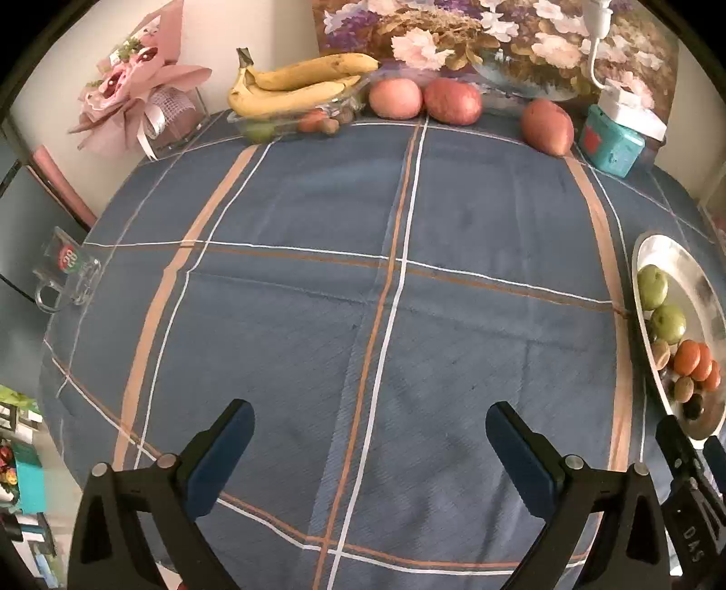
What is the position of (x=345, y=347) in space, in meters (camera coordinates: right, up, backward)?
(-0.015, -0.020, -0.193)

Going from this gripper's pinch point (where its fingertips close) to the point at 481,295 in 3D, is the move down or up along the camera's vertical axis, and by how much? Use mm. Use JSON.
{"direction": "up", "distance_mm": 52}

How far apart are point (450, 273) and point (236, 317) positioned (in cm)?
17.6

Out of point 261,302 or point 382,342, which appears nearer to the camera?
point 382,342

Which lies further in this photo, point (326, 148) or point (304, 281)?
point (326, 148)

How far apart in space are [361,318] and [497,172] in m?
0.22

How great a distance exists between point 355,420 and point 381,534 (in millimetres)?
81

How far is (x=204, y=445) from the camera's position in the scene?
70 mm

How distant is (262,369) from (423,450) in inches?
4.95

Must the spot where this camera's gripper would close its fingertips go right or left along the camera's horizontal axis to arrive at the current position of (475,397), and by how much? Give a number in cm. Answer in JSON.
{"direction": "right", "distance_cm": 7.2}

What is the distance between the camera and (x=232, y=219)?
0.855ft

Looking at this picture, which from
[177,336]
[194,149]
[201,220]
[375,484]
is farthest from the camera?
[194,149]

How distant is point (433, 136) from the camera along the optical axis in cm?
28.0

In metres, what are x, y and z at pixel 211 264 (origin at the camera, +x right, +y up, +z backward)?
(-0.152, 0.053, -0.239)

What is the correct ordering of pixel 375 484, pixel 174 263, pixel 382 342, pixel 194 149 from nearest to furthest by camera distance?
pixel 375 484 < pixel 382 342 < pixel 174 263 < pixel 194 149

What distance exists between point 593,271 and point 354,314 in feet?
0.73

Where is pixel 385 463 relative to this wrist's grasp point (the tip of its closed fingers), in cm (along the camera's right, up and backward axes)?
(1.1, -5.7, -2.9)

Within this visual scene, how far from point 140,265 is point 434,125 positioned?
1.369 feet

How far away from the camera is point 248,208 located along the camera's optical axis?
26.3cm

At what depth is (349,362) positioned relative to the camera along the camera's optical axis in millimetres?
189

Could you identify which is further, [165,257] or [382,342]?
[165,257]

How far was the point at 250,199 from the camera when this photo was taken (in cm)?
27.0

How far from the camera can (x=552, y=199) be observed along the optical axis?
0.738 ft

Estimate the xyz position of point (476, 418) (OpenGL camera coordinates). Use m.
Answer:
(0.071, -0.065, -0.164)

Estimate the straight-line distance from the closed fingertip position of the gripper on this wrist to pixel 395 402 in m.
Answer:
0.05

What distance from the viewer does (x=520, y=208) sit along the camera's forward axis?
22.4 cm

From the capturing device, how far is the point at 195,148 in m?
0.37
